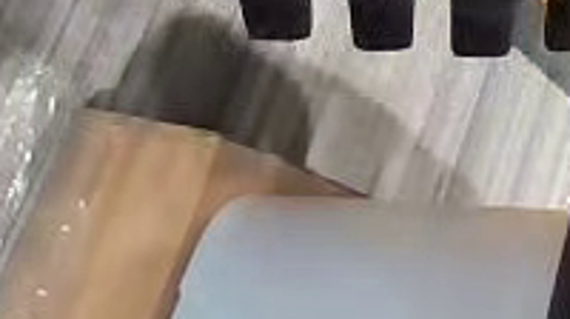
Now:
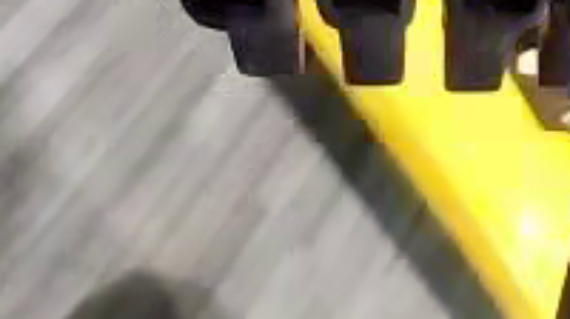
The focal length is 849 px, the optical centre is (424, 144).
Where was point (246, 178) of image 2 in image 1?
out of view
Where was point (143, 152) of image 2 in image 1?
out of view
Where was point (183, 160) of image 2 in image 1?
out of view
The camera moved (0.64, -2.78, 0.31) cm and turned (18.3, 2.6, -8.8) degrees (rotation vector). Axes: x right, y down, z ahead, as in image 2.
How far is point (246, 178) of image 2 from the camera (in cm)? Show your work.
Same point in image 1: out of view, so can't triangulate
Depth by eye ≈ 84.0 cm
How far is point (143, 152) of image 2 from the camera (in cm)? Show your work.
Same point in image 1: out of view, so can't triangulate
Depth by eye ≈ 75.6 cm
